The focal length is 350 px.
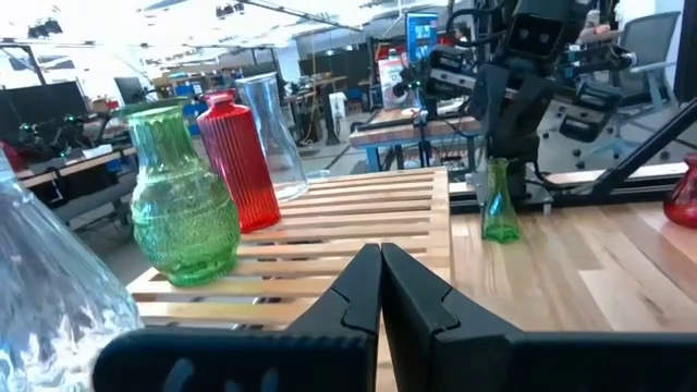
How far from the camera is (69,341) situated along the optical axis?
0.542 feet

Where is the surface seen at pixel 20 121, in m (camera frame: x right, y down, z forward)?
(-3.131, -0.735, 3.305)

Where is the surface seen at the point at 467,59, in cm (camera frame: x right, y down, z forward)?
(12.6, -15.1, 37.9)

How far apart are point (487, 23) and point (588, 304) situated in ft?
1.16

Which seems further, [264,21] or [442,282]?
[264,21]

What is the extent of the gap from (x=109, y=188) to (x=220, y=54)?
2.60 metres

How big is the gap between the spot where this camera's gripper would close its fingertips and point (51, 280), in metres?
0.16

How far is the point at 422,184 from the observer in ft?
1.28

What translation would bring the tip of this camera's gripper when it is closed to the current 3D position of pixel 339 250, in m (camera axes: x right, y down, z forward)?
(-0.019, 0.022, 0.167)

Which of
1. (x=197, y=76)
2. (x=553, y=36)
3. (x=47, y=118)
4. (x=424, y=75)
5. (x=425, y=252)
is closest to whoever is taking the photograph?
(x=425, y=252)

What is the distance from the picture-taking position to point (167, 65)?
477.5cm

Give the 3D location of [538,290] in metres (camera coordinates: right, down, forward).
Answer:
(0.238, 0.116, 0.444)

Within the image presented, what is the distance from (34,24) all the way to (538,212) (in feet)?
18.20

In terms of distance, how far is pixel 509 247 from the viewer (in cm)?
54.9

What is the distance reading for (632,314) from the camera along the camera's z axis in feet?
1.24

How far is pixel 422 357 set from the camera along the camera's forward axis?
65 mm

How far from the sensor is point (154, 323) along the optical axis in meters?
0.23

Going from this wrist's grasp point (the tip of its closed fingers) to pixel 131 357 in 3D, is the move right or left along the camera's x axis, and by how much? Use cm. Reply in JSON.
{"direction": "left", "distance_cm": 3.1}

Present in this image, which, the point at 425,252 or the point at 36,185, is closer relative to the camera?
the point at 425,252

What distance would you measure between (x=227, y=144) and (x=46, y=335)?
200 mm

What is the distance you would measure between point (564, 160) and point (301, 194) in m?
3.39

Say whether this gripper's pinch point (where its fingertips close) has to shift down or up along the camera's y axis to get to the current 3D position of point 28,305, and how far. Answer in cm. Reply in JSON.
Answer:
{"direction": "down", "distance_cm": 2.9}

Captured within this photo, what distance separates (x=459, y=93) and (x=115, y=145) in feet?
12.93

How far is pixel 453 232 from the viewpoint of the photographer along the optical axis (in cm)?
62.9

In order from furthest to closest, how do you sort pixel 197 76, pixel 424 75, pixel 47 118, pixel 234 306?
pixel 197 76
pixel 47 118
pixel 424 75
pixel 234 306

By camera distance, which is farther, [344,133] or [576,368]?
[344,133]

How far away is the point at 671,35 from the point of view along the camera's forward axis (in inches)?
103.14
